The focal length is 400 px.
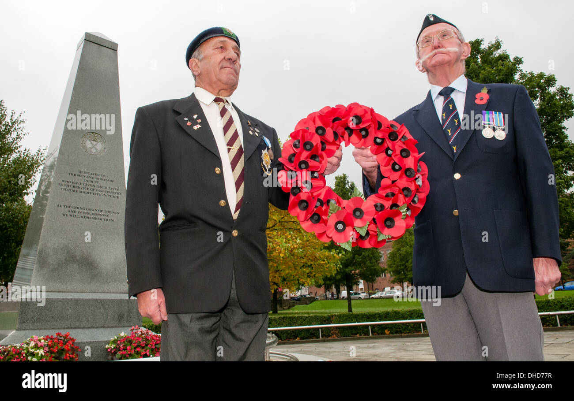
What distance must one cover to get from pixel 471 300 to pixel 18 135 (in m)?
38.5

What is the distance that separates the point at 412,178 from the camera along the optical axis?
2883 mm

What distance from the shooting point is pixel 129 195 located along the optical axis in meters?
2.66

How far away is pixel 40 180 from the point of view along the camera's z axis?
9945 millimetres

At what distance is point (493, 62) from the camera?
22.5m

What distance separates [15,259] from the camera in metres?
27.3

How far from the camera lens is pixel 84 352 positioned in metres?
8.32

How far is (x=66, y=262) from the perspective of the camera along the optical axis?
9.08 metres

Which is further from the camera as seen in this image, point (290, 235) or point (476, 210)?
point (290, 235)

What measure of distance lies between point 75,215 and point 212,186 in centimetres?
793

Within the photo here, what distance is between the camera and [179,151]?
2.87 metres

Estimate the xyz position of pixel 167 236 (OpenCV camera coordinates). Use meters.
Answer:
(-0.81, 0.25, 2.75)

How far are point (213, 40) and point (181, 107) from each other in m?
0.67

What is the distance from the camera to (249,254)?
2762 millimetres

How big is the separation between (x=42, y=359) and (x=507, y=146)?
7915mm

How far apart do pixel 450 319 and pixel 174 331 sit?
1.83 meters

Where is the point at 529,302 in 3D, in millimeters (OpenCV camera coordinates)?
(1584, 666, 2639)

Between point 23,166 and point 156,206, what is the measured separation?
3304cm

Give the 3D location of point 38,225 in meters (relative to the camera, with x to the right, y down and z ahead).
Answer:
(-5.71, 0.58, 9.27)

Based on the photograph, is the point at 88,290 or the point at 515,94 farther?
the point at 88,290
